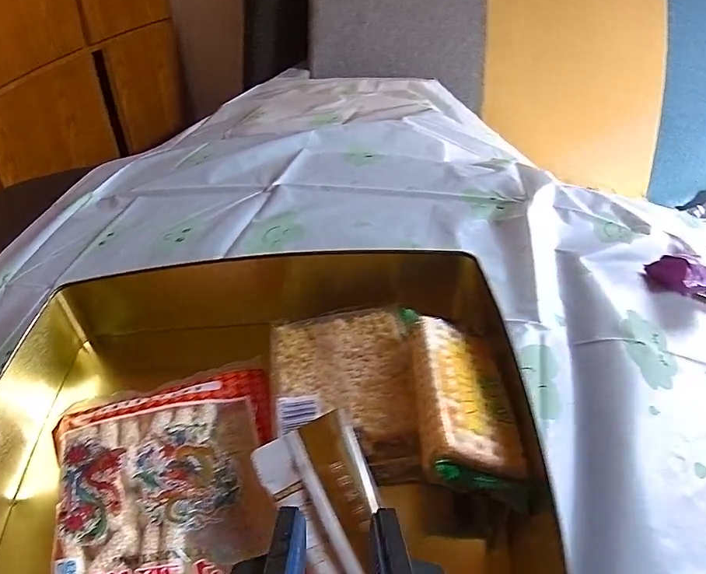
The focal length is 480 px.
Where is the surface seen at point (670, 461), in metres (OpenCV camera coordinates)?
(0.180, 0.086, 0.211)

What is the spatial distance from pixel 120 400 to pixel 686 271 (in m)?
0.410

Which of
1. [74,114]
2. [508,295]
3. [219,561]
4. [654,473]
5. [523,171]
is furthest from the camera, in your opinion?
[74,114]

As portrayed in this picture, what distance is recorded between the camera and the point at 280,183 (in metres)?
0.477

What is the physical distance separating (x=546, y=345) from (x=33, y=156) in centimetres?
102.0

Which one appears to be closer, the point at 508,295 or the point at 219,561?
the point at 219,561

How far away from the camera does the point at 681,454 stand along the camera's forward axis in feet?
0.700

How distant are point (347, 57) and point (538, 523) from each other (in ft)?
3.317

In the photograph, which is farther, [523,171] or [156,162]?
[156,162]

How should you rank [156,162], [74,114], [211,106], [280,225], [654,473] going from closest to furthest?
[654,473], [280,225], [156,162], [74,114], [211,106]

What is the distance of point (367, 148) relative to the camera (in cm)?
53.9

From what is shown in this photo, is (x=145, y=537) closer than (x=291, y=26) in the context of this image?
Yes

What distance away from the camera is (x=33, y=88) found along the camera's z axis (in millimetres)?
795

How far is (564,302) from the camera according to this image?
322mm

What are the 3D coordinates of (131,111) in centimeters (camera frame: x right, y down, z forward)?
(-56.9, -49.8, 112.5)

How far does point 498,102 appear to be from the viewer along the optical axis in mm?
917

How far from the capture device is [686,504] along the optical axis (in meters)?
0.189

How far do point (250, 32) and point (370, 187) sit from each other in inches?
33.66

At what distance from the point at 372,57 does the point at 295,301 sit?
835mm

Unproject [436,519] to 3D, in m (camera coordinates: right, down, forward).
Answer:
(0.040, 0.104, 0.198)

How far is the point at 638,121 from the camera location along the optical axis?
0.835m

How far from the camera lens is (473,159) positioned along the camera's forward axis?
528 millimetres

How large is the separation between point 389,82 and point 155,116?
0.725 m
